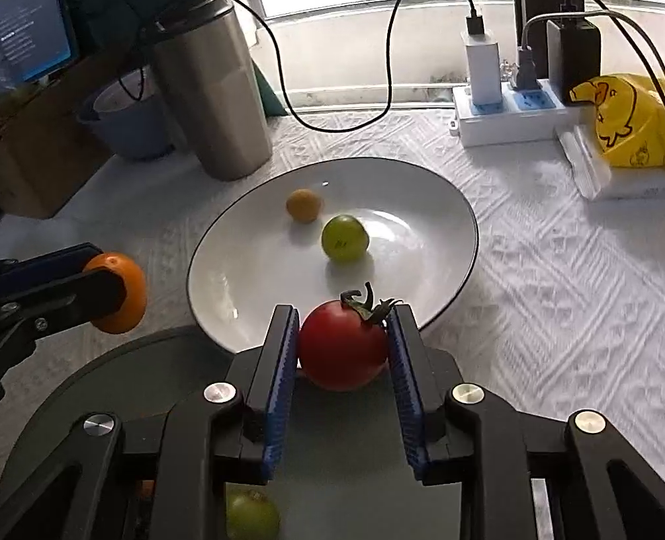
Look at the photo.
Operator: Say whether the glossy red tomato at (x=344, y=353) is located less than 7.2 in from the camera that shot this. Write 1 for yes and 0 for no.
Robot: 1
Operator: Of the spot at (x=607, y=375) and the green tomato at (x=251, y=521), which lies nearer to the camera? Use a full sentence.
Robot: For the spot at (x=607, y=375) versus the green tomato at (x=251, y=521), closer to the camera is the green tomato at (x=251, y=521).
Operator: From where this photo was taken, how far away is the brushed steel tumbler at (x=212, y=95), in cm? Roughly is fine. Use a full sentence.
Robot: The range from the camera to the brushed steel tumbler at (x=212, y=95) is 30 cm.
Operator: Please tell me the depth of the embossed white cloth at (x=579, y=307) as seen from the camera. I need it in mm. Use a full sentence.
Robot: Seen from the camera, the embossed white cloth at (x=579, y=307) lies at a depth of 195 mm.
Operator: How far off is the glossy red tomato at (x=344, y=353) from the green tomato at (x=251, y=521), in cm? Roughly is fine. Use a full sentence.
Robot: distance from the green tomato at (x=251, y=521) to the glossy red tomato at (x=344, y=353) is roughly 9 cm
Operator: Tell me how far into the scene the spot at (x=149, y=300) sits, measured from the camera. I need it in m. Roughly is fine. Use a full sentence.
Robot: From where the picture was taken, the spot at (x=149, y=300) is about 0.28 m away.
